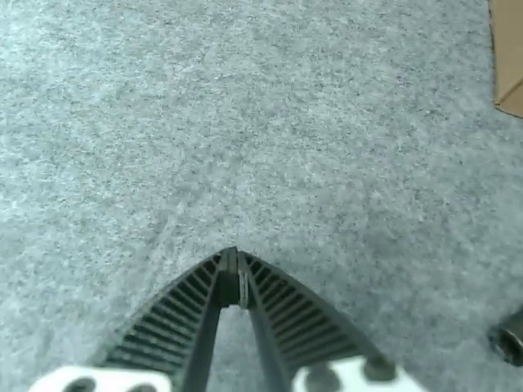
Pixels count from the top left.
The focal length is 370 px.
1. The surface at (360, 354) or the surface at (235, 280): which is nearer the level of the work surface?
the surface at (235, 280)
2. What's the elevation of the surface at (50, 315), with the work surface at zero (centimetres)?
0.0 cm
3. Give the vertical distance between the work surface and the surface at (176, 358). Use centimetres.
7.6 cm
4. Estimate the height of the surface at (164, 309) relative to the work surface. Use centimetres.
6.6 cm
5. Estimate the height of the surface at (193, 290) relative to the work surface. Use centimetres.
6.0 cm
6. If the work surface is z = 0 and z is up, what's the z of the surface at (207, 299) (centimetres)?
6.2 cm
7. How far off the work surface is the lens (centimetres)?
16.8 cm
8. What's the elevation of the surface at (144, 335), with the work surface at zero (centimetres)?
7.1 cm
